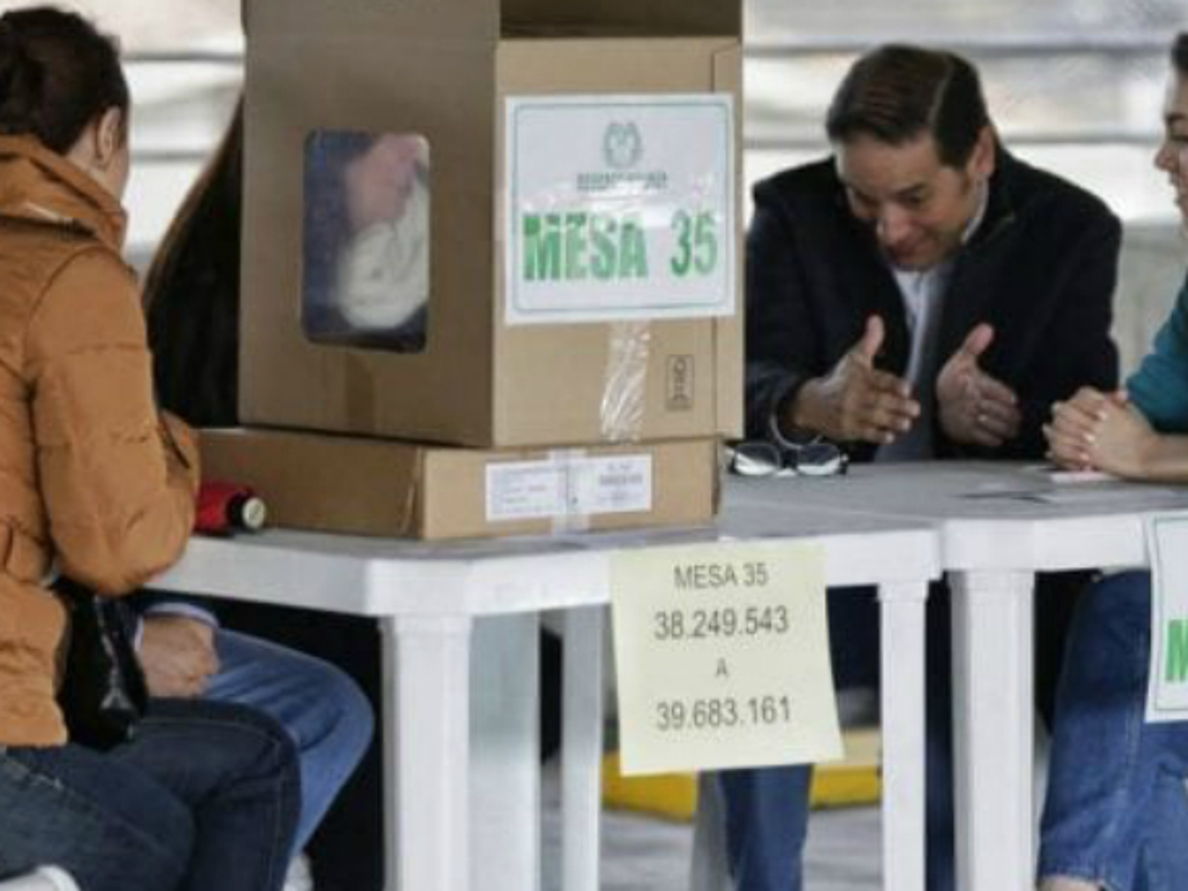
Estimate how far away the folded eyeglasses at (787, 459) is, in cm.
889.1
